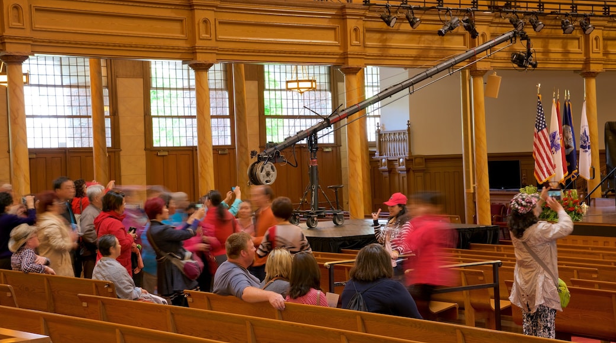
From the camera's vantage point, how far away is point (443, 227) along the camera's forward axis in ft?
17.0

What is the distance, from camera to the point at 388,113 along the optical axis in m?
19.4

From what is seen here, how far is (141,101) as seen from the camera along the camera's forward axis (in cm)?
1764

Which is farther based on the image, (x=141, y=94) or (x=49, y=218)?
(x=141, y=94)

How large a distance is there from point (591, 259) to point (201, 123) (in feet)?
22.3

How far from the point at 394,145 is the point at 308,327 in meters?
15.5

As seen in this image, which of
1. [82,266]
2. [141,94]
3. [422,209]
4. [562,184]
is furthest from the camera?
[141,94]

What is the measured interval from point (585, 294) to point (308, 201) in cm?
1418

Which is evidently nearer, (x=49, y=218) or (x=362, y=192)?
(x=49, y=218)

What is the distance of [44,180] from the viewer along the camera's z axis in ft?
53.6

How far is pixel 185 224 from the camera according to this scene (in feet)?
20.1

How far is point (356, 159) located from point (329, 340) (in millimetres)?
9653

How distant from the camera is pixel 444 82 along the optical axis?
18.5 metres

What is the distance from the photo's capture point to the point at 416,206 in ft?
17.2

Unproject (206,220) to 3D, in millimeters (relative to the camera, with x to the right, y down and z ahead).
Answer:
(-984, 475, 6657)

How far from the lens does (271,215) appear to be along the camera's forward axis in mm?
6098

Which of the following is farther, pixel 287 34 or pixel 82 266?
pixel 287 34

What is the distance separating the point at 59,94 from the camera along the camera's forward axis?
16.9 m

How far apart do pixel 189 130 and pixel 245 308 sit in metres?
14.1

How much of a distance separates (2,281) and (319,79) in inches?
594

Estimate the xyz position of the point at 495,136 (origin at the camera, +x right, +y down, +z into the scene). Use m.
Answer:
(5.23, -0.98, 19.12)

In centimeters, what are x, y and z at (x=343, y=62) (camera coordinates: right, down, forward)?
(67, -211, 1322)

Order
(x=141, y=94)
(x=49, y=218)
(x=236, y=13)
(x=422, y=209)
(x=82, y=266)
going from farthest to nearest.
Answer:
(x=141, y=94) > (x=236, y=13) > (x=82, y=266) > (x=49, y=218) > (x=422, y=209)
